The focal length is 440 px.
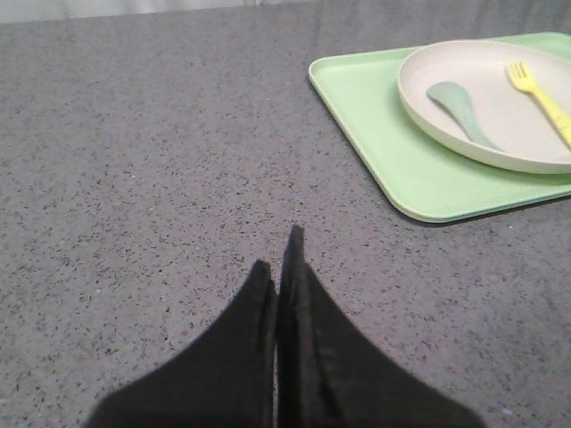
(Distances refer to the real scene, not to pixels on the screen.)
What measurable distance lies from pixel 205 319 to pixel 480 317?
177 mm

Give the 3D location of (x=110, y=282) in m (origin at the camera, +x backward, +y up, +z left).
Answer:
(-0.296, -0.059, 0.118)

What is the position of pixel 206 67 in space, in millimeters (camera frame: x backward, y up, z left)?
(-522, 151, 95)

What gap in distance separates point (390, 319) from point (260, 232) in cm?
11.3

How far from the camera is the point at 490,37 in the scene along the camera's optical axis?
616 mm

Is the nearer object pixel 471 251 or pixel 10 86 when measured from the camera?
pixel 471 251

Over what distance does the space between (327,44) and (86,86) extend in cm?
30.2

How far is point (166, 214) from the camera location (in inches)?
13.52

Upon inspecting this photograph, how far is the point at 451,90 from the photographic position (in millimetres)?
456

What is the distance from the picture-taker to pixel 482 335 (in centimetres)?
27.7

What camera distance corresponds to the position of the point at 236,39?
58.1 centimetres

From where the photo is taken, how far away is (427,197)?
36.4 centimetres

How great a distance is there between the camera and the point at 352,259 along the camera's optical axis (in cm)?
31.7

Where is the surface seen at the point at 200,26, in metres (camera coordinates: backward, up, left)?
(-0.607, 0.232, 0.118)

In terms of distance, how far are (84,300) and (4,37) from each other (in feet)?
1.459

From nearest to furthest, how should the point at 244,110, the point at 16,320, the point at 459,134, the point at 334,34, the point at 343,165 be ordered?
the point at 16,320
the point at 343,165
the point at 459,134
the point at 244,110
the point at 334,34

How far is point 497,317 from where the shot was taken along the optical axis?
11.28 inches

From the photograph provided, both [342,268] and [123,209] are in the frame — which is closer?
[342,268]

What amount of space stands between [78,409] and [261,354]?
208 mm

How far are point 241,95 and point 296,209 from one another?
182 mm

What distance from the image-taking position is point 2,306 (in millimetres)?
280

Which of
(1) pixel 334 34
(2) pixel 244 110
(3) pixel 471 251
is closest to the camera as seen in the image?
(3) pixel 471 251

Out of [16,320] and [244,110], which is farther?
[244,110]
